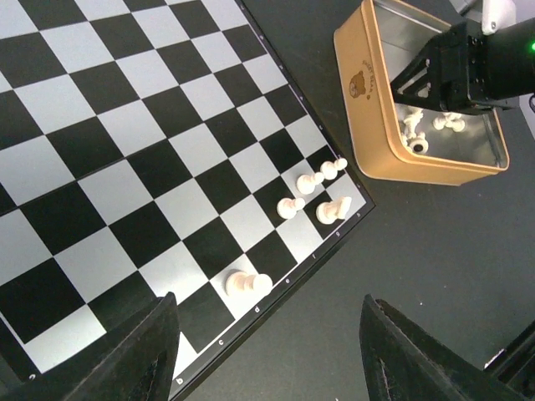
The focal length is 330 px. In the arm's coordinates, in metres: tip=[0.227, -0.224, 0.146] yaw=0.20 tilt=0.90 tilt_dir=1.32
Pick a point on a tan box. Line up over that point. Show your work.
Tan box: at (376, 43)
Spot straight below the gripper: (174, 315)
Error right in the image ≈ 0.154 m
Error up in the image ≈ 0.244 m
Image right, in the arm's axes = (cos(yaw), sin(yaw)) = (cos(0.20), sin(0.20)) = (0.980, 0.199)
Image up, in the arm's axes = (-sin(yaw), cos(yaw)) = (-0.199, 0.980)
Move = error right × image right + error up × image up = 0.154 × (0.980, 0.199) + 0.244 × (-0.199, 0.980) = (0.102, 0.270) m
New position = tip + move = (0.227, -0.224) + (0.102, 0.270) = (0.329, 0.046) m
Length of the move = √(0.102² + 0.270²) = 0.289 m
Lined up to begin with (within 0.02 m)? 0.289 ≥ 0.02, so no
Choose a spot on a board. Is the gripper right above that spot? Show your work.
Board: at (159, 129)
Spot straight below the gripper: (174, 315)
Error right in the image ≈ -0.024 m
Error up in the image ≈ 0.120 m
Image right, in the arm's axes = (cos(yaw), sin(yaw)) = (cos(0.20), sin(0.20)) = (0.980, 0.199)
Image up, in the arm's axes = (-sin(yaw), cos(yaw)) = (-0.199, 0.980)
Move = error right × image right + error up × image up = -0.024 × (0.980, 0.199) + 0.120 × (-0.199, 0.980) = (-0.047, 0.113) m
New position = tip + move = (0.227, -0.224) + (-0.047, 0.113) = (0.180, -0.111) m
Length of the move = √((-0.047)² + 0.113²) = 0.122 m
Lined up (within 0.02 m)? 0.122 ≥ 0.02, so no
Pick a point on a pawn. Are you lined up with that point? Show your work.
Pawn: at (329, 210)
Spot straight below the gripper: (174, 315)
Error right in the image ≈ 0.109 m
Error up in the image ≈ 0.079 m
Image right, in the arm's axes = (cos(yaw), sin(yaw)) = (cos(0.20), sin(0.20)) = (0.980, 0.199)
Image up, in the arm's axes = (-sin(yaw), cos(yaw)) = (-0.199, 0.980)
Move = error right × image right + error up × image up = 0.109 × (0.980, 0.199) + 0.079 × (-0.199, 0.980) = (0.091, 0.099) m
New position = tip + move = (0.227, -0.224) + (0.091, 0.099) = (0.318, -0.125) m
Length of the move = √(0.091² + 0.099²) = 0.134 m
Lined up (within 0.02 m)? 0.134 ≥ 0.02, so no
